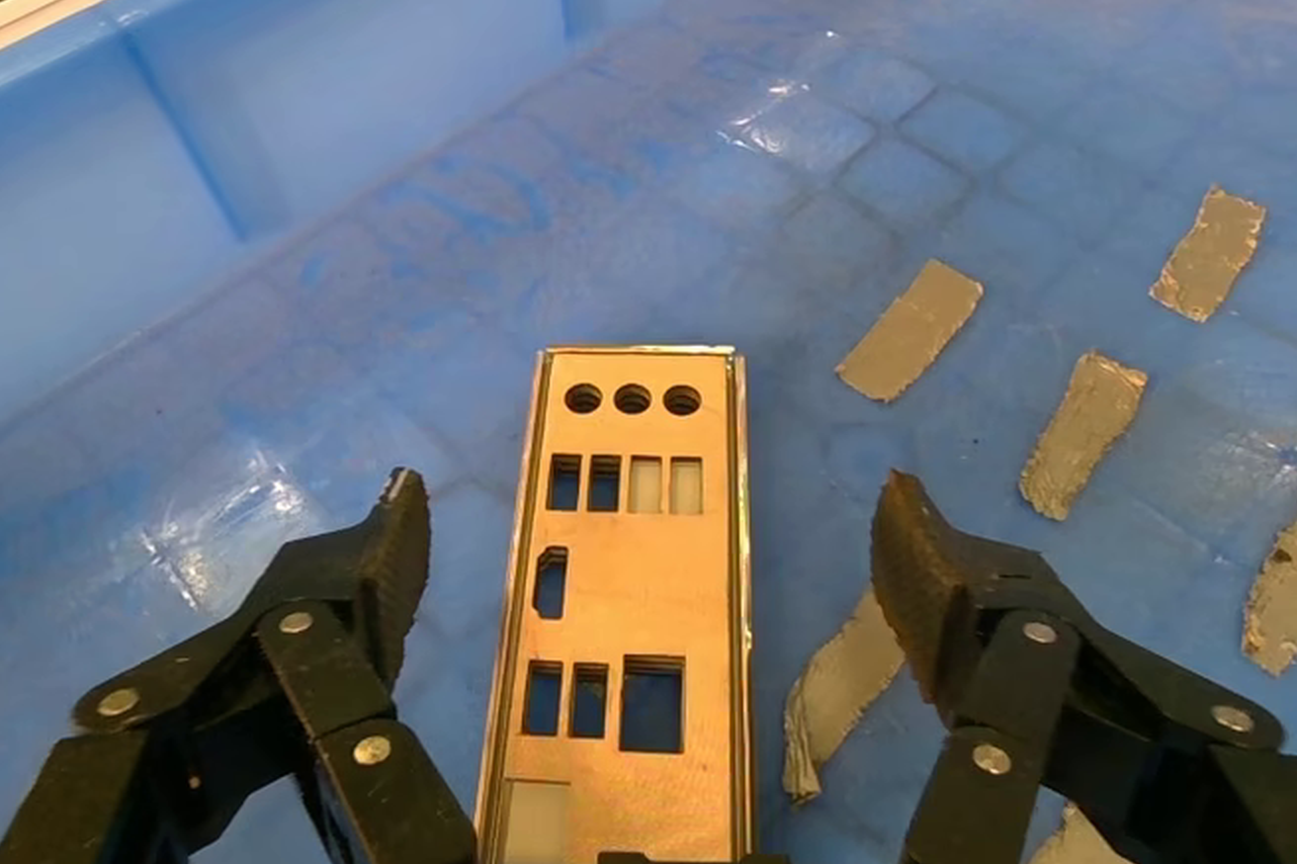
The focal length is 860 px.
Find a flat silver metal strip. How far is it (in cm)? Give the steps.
Pixel: (623, 619)
Endpoints: (505, 607), (750, 607)
Size in pixels = 750 − 505 = 245 px
Real size ≈ 5.1 cm
Distance = focal length × real size / size in pixels = 860 × 5.1 / 245 = 17.9 cm
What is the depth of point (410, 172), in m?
0.276
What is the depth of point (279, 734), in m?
0.111
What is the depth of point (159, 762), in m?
0.096
